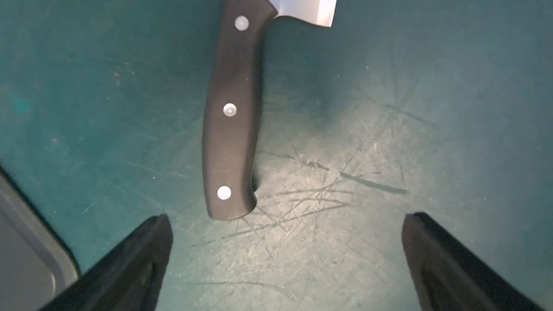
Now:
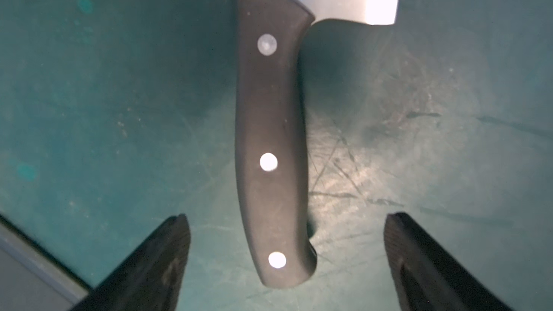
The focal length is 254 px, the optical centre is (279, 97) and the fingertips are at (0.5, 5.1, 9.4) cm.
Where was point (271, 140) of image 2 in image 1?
[235, 93]
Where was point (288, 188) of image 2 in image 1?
[241, 133]
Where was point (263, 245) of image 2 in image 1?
[215, 178]
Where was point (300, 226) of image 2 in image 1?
[247, 169]
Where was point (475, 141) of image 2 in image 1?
[381, 122]
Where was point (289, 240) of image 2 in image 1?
[236, 177]
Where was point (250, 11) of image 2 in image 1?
out of view
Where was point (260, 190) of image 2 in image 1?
[219, 131]
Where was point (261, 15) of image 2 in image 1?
[240, 3]
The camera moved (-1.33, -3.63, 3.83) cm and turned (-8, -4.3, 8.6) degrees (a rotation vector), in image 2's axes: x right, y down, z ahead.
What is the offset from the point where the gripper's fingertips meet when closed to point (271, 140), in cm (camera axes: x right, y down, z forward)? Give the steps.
In image 1: (235, 93)
Lens distortion: small
Corrected for the turn = (235, 93) rotated by (8, 4.3, -8.6) degrees = (251, 63)
Disparity in y = 63 - 140 = -77 px
Pixels from centre = 63 - 97 = -34 px
Depth = (focal length * move down - pixels from centre * move ahead) / disparity = (254 * (-3.63) - (-34) * 3.83) / (-77) = (-922.02 - (-130.22)) / (-77) = -791.8 / (-77) = 10.3 cm
Right of the camera = (x - centre x) * depth / focal length = (271 - 279) * 10.3 / 254 = -0.3 cm
Down from the camera = (y - centre y) * depth / focal length = (140 - 97) * 10.3 / 254 = 1.7 cm
Offset = (right, down, depth) - fingertips = (-0.3, 1.7, 10.3) - (0.5, 5.1, 9.4) = (-0.8, -3.4, 0.9) cm
Between the fingers? no
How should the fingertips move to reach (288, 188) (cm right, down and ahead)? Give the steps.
In image 1: (241, 133)
Lens distortion: small
Corrected for the turn = (241, 133) rotated by (8, 4.3, -8.6) degrees = (264, 101)
Disparity in y = 101 - 188 = -87 px
Pixels from centre = 101 - 97 = 4 px
Depth = (focal length * move down - pixels from centre * move ahead) / disparity = (254 * (-3.63) - 4 * 3.83) / (-87) = (-922.02 - 15.32) / (-87) = -937.34 / (-87) = 10.8 cm
Right of the camera ~ 0.4 cm
Down from the camera ~ 3.6 cm
Offset = (right, down, depth) - fingertips = (0.4, 3.6, 10.8) - (0.5, 5.1, 9.4) = (-0.1, -1.5, 1.4) cm
Between the fingers? no
